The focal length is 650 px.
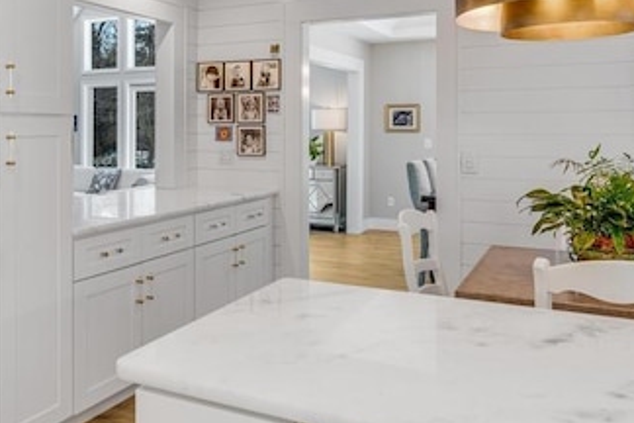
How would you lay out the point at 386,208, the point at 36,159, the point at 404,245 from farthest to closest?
the point at 386,208, the point at 404,245, the point at 36,159

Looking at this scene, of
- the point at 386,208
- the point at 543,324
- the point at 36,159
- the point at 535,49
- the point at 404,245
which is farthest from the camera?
the point at 386,208

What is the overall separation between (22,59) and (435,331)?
1.82 meters

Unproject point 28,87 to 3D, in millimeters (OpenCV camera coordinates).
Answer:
(-1110, -475, 2348)

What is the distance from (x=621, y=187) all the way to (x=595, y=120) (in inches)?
56.4

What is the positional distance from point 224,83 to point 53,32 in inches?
78.4

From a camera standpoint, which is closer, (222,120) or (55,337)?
(55,337)

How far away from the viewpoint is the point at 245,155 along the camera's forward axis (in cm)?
444

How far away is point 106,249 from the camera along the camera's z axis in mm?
2887

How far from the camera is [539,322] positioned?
154 cm

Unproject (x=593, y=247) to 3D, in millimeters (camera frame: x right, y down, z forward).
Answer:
(954, 114, 2430)

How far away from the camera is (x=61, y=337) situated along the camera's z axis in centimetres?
264

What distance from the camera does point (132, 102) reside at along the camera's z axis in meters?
6.75

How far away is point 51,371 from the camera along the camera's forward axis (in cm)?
259

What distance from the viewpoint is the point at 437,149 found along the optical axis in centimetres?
399

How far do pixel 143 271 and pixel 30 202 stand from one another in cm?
85

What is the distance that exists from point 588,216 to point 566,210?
2.8 inches

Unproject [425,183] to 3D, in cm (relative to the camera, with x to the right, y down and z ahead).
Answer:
(107, -31, 672)

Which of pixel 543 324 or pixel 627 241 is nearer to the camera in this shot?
pixel 543 324

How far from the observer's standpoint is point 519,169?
3.81 meters

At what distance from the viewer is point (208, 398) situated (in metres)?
1.11

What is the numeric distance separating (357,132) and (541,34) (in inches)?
233

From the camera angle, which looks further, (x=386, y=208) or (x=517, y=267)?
(x=386, y=208)
